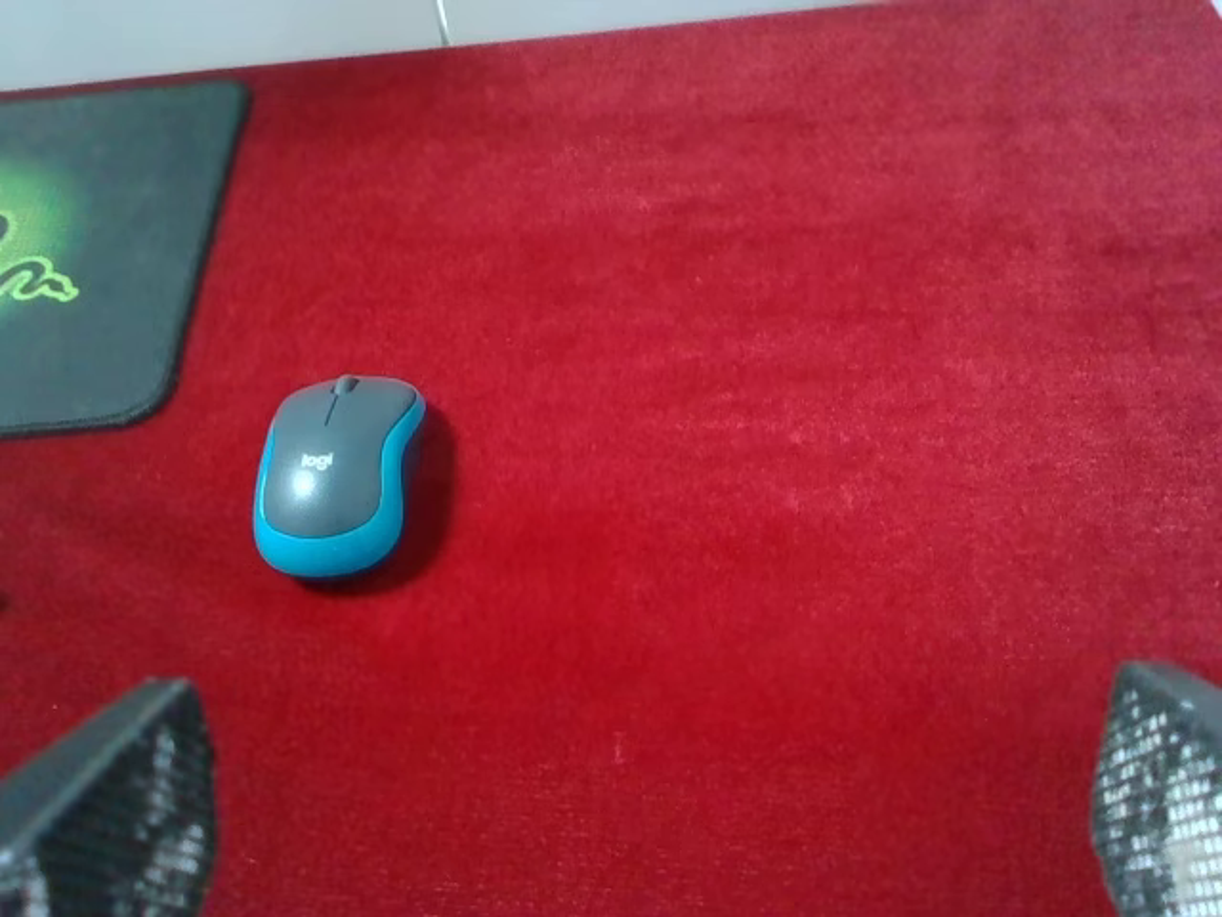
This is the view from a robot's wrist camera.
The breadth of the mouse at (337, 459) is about 55 mm.
